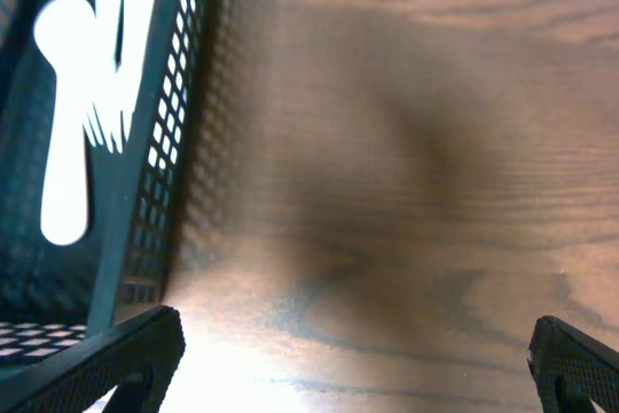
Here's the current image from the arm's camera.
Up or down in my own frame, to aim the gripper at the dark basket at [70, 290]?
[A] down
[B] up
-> [A]
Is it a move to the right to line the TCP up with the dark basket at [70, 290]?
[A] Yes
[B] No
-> [B]
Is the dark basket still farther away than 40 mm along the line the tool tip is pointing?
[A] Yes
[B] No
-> [A]
